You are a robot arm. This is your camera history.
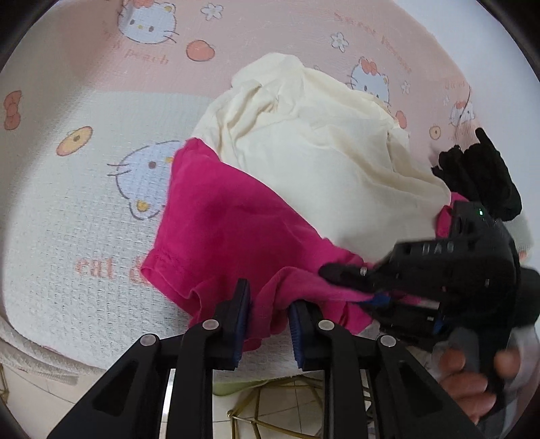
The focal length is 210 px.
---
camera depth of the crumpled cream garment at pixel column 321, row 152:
26.4 centimeters
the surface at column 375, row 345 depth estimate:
6.6 centimeters
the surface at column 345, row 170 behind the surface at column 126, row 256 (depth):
12.6 centimeters
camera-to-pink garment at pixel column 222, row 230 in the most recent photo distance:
14.5 centimeters
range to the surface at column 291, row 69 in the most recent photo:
33.4 centimeters
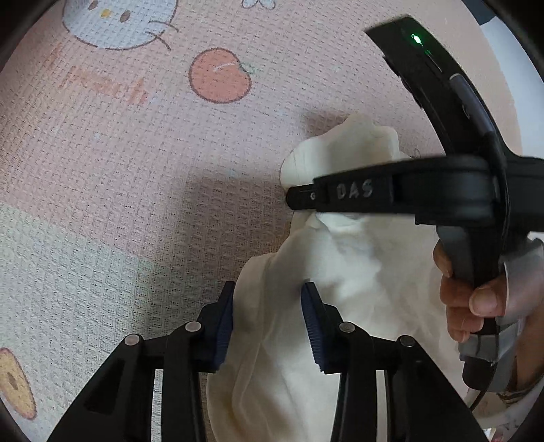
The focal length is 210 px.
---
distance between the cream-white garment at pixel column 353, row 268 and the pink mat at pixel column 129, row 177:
19.3 centimeters
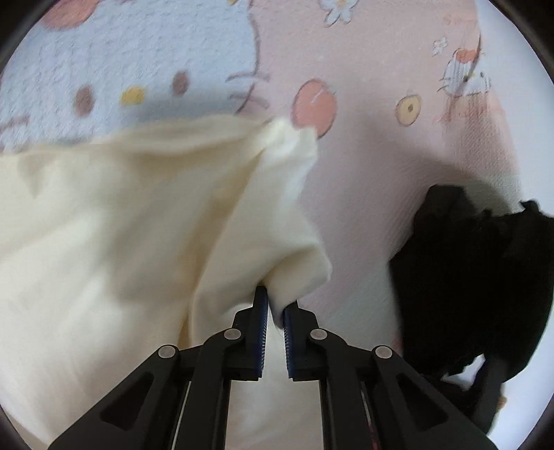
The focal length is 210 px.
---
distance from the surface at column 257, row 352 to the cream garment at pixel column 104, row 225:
13.4 centimeters
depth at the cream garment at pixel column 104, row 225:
11.7 centimeters
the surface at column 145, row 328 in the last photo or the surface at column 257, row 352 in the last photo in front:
the surface at column 257, row 352 in the last photo
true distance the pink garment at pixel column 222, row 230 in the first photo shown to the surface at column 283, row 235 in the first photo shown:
4.3 centimeters
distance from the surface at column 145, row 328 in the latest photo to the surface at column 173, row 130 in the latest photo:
15.3 centimeters
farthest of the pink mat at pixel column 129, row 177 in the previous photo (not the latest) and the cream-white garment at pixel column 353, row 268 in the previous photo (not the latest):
the cream-white garment
